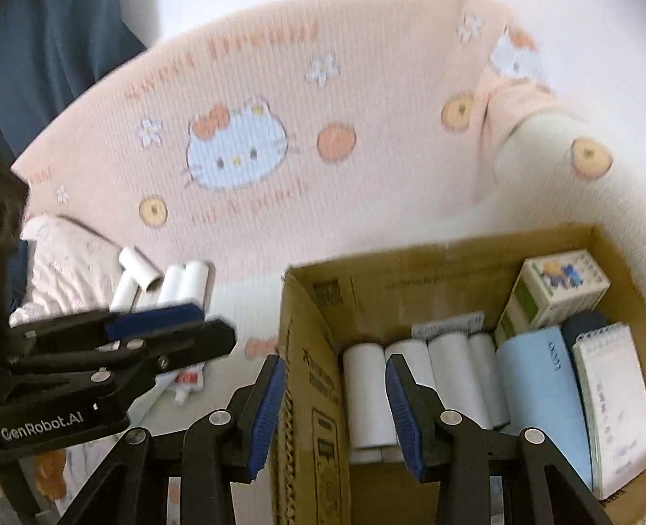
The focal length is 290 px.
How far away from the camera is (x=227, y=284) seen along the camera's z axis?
1.584ft

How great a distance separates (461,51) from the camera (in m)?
0.336

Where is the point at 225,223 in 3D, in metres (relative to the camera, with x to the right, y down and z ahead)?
(-0.172, -0.071, 0.499)

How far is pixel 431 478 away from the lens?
57mm

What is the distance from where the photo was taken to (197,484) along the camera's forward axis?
5.0cm

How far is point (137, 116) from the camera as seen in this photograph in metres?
0.394

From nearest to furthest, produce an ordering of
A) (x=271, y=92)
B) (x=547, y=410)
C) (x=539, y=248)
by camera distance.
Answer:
1. (x=547, y=410)
2. (x=539, y=248)
3. (x=271, y=92)

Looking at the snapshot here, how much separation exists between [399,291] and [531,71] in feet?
1.354

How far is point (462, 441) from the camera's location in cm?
5.9

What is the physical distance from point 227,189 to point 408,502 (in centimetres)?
51.4

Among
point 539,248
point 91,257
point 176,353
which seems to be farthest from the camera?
point 91,257

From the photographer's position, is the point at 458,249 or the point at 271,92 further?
the point at 271,92

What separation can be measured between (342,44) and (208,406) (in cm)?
55.5

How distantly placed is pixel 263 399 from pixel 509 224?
1.333 ft

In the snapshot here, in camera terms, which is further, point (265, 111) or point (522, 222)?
point (265, 111)

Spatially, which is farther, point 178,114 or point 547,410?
point 178,114

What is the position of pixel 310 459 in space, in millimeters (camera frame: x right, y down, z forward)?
(-9, 127, 160)

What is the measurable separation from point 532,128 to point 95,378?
1.399ft

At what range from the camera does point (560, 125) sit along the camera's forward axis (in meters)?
0.224

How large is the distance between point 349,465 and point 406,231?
1.167 feet

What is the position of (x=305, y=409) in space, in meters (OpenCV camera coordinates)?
(-0.012, 0.097, 0.178)

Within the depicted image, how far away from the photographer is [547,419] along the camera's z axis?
139 mm

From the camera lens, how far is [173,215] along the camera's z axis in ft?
1.600
